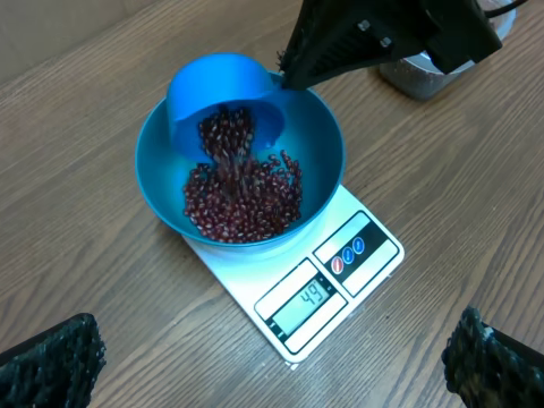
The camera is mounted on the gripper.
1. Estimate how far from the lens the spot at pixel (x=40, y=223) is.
379 millimeters
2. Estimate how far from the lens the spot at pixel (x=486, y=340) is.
81 millimeters
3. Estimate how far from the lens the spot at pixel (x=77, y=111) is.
442 millimeters
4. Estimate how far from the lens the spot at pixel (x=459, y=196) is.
391 millimeters
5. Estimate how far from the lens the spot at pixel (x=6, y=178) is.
403 millimeters
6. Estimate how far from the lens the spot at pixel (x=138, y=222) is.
379 millimeters
